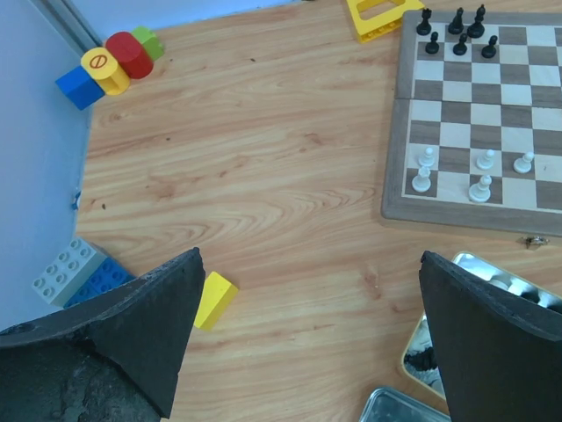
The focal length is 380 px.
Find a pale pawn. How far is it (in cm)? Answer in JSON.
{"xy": [523, 163], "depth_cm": 36.6}
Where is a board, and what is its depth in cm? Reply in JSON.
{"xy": [558, 100], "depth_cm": 39.7}
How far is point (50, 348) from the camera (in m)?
0.06
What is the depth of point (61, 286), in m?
0.36
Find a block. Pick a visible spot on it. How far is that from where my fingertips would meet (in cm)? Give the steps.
Where the fingertips would meet: pixel (311, 259), depth ≈ 14.9 cm
Block: pixel (79, 87), depth ≈ 48.2 cm
Ahead = object depth − fingertip depth = 48.2 − 14.9 = 33.3 cm
Right of the fingertips ≈ -30.1 cm
Down from the fingertips ≈ -18.1 cm
Distance = √(ahead² + right² + down²) = √(33.3² + (-30.1)² + (-18.1)²) = 48.4 cm
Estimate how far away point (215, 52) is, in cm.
52.2
